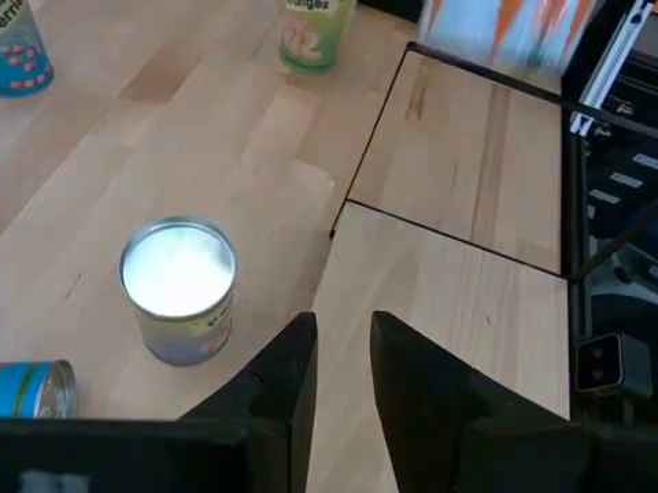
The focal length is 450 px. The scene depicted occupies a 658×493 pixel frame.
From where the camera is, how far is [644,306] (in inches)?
27.95

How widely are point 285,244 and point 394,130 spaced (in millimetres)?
197

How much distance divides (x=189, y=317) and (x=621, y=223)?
0.788 m

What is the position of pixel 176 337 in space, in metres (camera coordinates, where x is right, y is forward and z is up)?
(-0.093, 0.263, -0.055)

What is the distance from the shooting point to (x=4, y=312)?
0.307 metres

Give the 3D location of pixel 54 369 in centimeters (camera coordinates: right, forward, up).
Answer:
(-16.4, 25.2, -7.3)

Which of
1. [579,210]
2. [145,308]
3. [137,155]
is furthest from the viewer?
[579,210]

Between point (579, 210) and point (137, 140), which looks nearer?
point (137, 140)

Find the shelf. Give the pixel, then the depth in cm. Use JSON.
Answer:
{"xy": [474, 178], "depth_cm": 48.7}

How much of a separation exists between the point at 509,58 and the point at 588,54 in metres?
0.093

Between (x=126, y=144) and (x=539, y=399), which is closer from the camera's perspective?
(x=539, y=399)

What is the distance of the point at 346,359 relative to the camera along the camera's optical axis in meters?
0.302

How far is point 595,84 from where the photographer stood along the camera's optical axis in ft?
1.847

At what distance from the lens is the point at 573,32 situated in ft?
1.951

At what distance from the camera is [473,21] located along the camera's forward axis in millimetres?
591

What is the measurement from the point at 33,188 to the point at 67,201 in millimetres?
33

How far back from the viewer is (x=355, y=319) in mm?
319

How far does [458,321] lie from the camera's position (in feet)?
1.111
